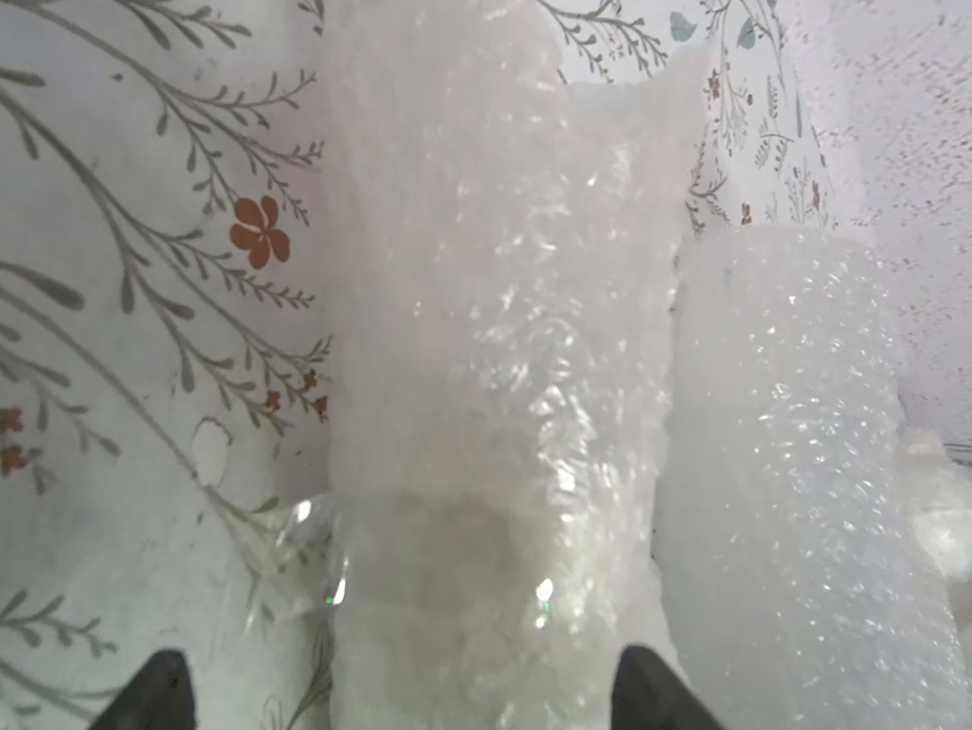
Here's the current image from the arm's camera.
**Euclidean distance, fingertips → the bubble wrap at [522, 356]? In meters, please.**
0.049 meters away.

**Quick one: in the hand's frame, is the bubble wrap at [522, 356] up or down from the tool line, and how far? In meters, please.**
Move the gripper 0.029 meters up.

